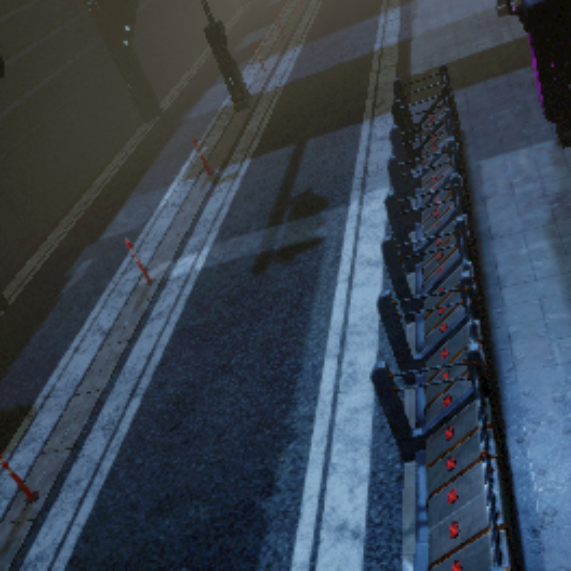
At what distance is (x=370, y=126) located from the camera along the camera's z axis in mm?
15762

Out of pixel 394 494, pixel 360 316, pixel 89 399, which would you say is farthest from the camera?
pixel 89 399

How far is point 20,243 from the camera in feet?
56.5

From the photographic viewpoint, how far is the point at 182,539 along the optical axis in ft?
23.8

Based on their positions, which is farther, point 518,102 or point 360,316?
point 518,102

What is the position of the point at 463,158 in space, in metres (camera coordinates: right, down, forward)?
(2.97, -2.07, 12.09)

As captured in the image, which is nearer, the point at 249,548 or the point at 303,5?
the point at 249,548

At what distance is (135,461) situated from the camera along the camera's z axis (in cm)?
868

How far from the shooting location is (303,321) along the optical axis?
1004 cm

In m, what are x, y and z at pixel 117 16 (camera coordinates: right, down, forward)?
(-5.55, -8.70, 23.01)

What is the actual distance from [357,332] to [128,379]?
12.0 feet

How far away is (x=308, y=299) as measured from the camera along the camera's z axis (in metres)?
10.5

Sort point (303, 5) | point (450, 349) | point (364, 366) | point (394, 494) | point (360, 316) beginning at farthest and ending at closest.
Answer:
point (303, 5) → point (360, 316) → point (364, 366) → point (450, 349) → point (394, 494)

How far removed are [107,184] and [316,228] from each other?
9.76 m

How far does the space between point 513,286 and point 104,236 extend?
1043 centimetres

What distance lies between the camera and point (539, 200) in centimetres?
1047

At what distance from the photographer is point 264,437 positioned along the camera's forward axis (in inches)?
322

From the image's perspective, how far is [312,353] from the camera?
9289mm

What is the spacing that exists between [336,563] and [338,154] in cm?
1028

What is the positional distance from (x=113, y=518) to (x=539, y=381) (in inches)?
198

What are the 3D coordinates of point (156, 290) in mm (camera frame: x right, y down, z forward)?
(-2431, 145, 12812)

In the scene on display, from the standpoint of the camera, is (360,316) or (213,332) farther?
(213,332)

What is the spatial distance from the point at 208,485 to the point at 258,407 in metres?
1.29
